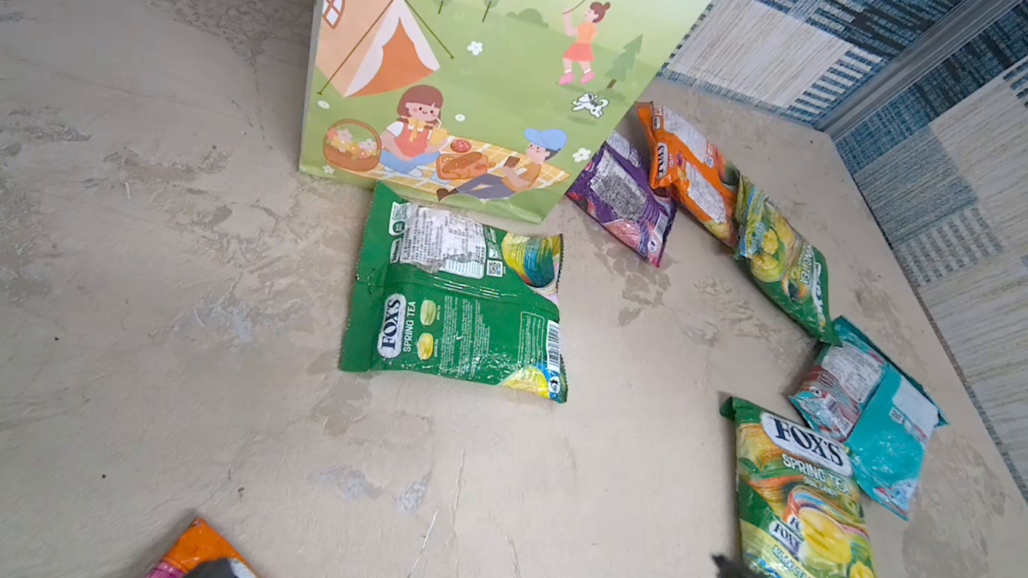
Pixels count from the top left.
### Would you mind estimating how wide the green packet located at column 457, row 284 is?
0.151 m.

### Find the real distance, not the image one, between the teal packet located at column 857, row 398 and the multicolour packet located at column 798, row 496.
0.165 m.

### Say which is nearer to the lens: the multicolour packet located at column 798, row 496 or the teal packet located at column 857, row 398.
The multicolour packet.

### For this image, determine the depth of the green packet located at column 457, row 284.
0.360 m.

